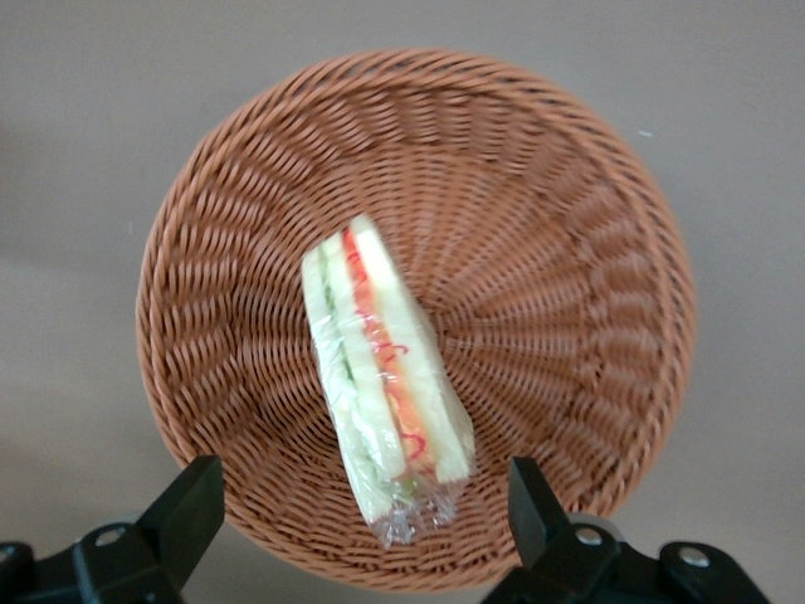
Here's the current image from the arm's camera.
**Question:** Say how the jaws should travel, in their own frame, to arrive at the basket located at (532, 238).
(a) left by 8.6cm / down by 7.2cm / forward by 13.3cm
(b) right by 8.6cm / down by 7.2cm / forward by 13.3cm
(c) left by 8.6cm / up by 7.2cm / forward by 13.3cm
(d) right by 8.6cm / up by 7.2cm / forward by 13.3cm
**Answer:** (d) right by 8.6cm / up by 7.2cm / forward by 13.3cm

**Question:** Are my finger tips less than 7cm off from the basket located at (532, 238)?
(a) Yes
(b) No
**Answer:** (b) No

